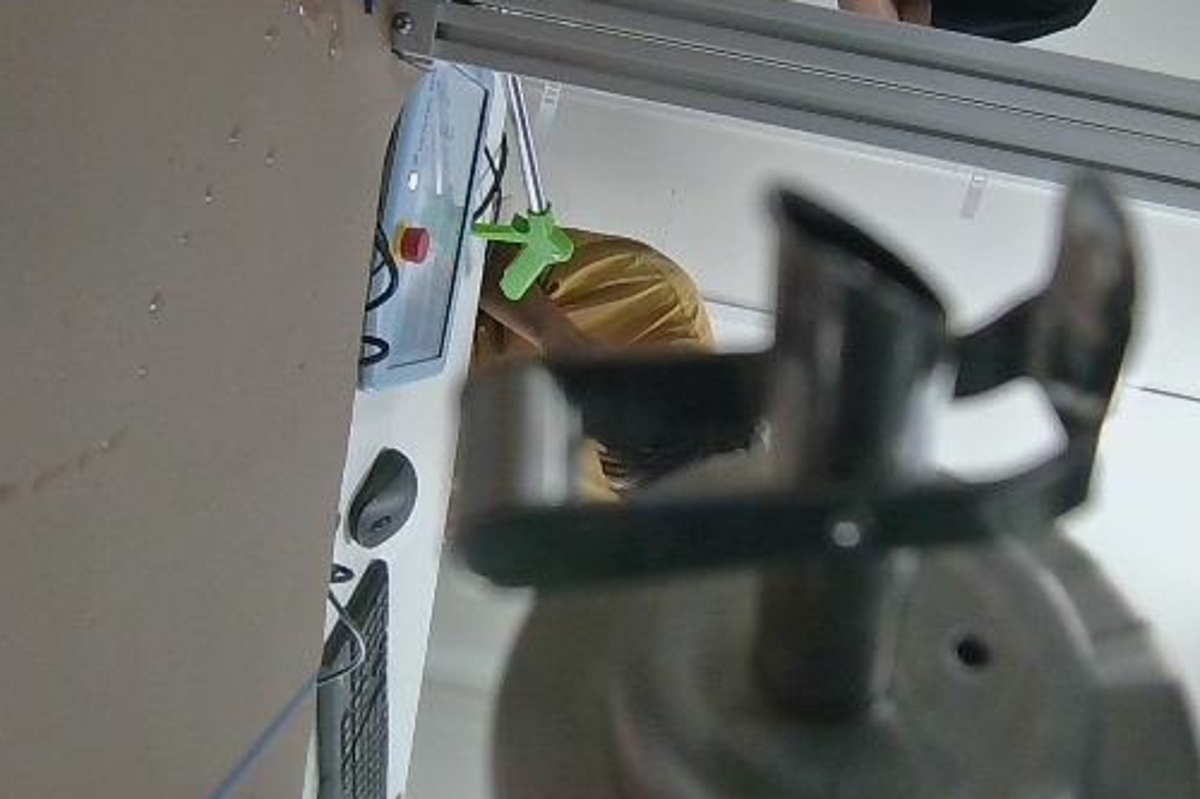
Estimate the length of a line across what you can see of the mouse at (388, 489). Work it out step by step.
True size ≈ 8.9 cm
Edges: (362, 542), (405, 456)
Size in the image = √((405 − 362)² + (542 − 456)²) = 96 px
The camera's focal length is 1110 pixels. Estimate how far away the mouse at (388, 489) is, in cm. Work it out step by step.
Depth = focal length × true size ÷ size in the image = 1110 × 8.9 ÷ 96 = 102.9 cm
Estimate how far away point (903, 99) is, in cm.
54.4
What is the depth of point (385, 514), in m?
1.033
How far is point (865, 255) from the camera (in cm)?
16.0
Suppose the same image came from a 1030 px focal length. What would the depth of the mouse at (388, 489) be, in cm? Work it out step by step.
Depth = focal length × true size ÷ size in the image = 1030 × 8.9 ÷ 96 = 95.5 cm
